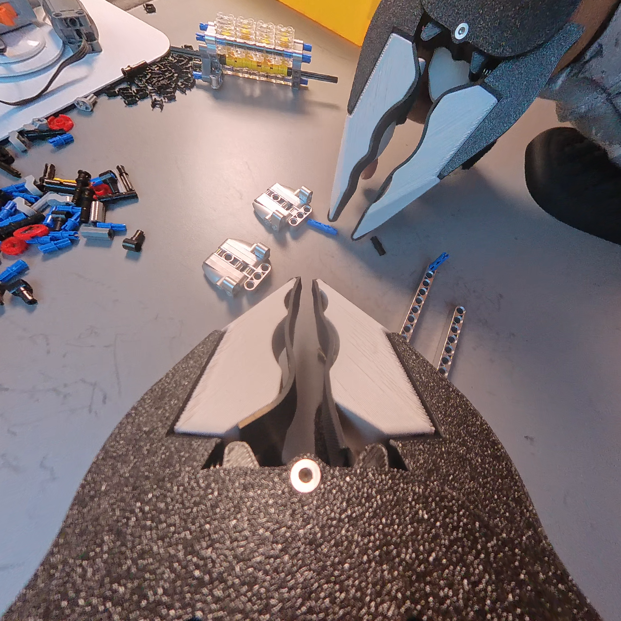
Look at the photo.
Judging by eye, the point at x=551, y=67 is 0.120 metres from the camera.
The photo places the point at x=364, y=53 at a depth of 0.148 metres.
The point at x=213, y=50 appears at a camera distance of 0.222 metres.
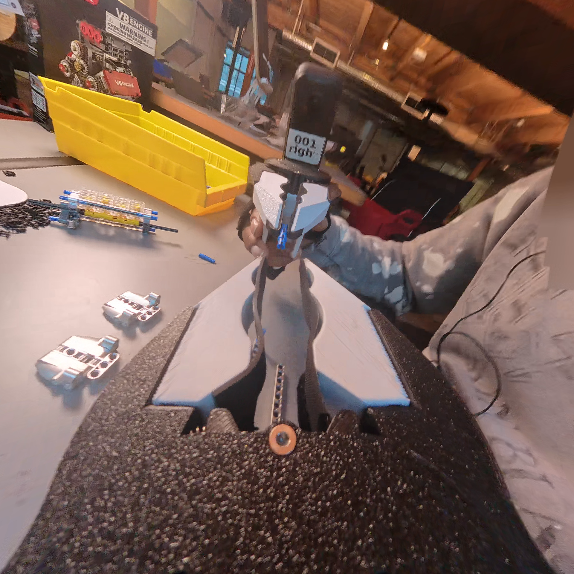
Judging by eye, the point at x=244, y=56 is 3.892 metres from the camera.
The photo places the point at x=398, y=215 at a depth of 1.001 metres.
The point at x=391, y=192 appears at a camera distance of 1.394 metres.
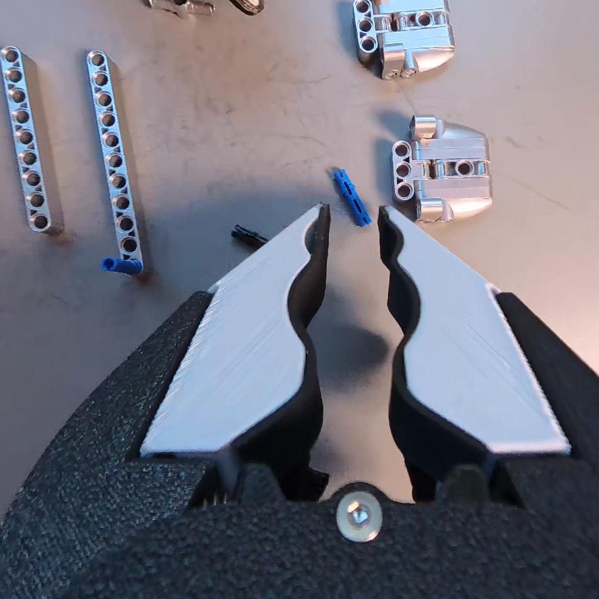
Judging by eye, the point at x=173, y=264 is 0.164 metres from the camera.
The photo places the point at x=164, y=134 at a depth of 0.164 metres.
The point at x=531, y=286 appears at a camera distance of 0.151 metres.
